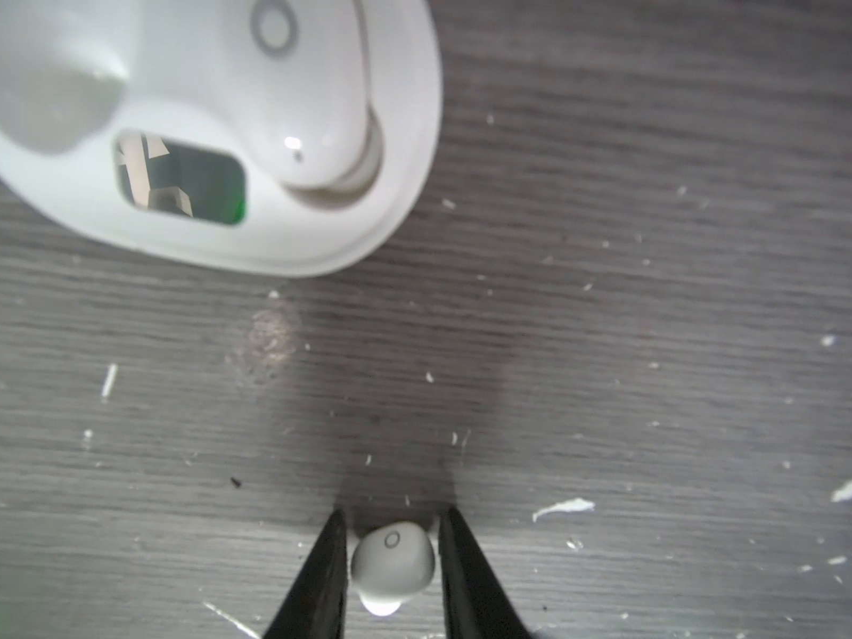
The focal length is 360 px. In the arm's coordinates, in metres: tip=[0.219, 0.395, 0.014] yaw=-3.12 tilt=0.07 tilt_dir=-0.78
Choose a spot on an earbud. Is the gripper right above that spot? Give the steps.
Earbud: at (393, 557)
Going straight down, the gripper lands at: (392, 528)
Error right in the picture ≈ 0.000 m
Error up in the picture ≈ -0.002 m
Picture right, in the arm's axes = (cos(yaw), sin(yaw)) = (cos(-3.12), sin(-3.12)) = (-1.000, -0.022)
Picture up, in the arm's axes = (-sin(yaw), cos(yaw)) = (0.022, -1.000)
Move = error right * picture right + error up * picture up = 0.000 * (-1.000, -0.022) + (-0.002) * (0.022, -1.000) = (0.000, 0.002) m
New position = tip + move = (0.219, 0.395) + (0.000, 0.002) = (0.219, 0.397) m
Length of the move = sqrt(0.000^2 + 0.002^2) = 0.002 m
Lined up (within 0.02 m)? 0.002 < 0.02, so yes
